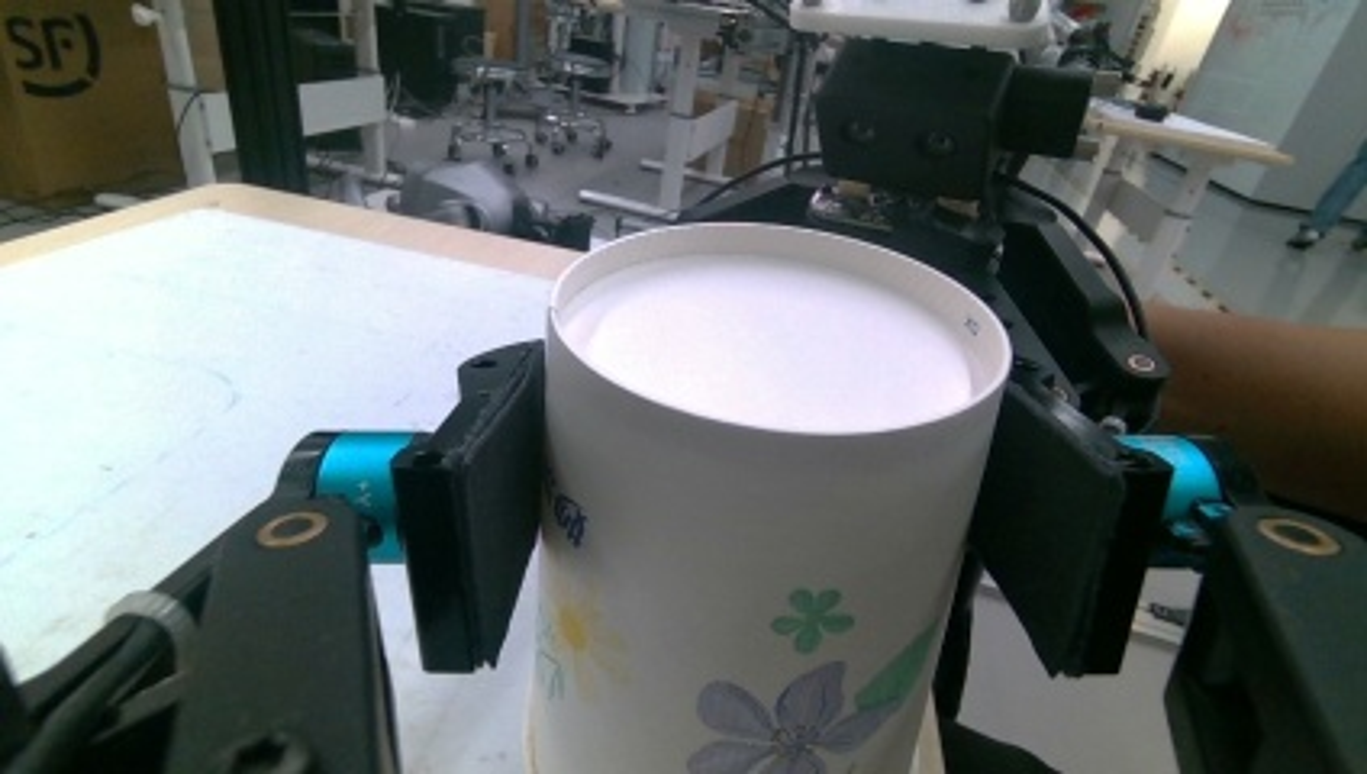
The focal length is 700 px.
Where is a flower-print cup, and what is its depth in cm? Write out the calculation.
Location: (775, 362)
Endpoints: (549, 493), (968, 516)
Size in pixels = √((968 - 549)² + (516 - 493)²) = 420 px
Actual size ≈ 5.2 cm
Depth = focal length × actual size / size in pixels = 700 × 5.2 / 420 = 8.7 cm
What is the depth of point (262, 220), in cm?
51.9
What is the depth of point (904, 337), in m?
0.095
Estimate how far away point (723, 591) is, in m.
0.079
